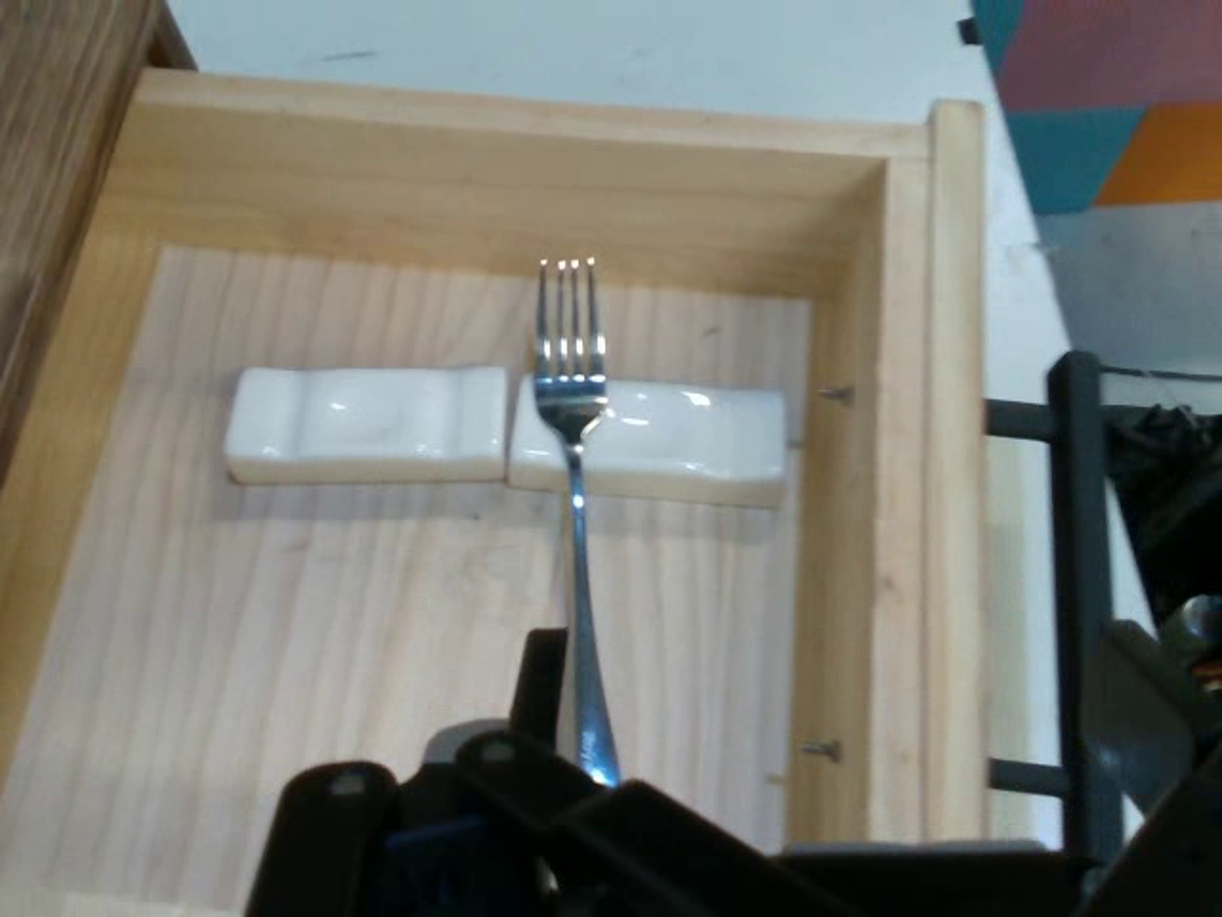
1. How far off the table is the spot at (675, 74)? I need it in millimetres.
Its height is 0 mm.
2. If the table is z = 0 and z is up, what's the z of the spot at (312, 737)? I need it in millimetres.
Its height is 22 mm.
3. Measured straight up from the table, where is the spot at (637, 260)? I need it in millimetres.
Its height is 43 mm.
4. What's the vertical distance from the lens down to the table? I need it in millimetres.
It's 435 mm up.
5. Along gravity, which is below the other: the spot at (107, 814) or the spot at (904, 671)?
It's the spot at (107, 814).
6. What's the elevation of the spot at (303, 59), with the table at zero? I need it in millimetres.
Its height is 0 mm.
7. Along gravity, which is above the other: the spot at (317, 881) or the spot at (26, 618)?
It's the spot at (317, 881).
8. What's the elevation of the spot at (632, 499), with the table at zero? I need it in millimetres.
Its height is 24 mm.
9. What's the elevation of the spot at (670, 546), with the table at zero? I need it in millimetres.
Its height is 23 mm.
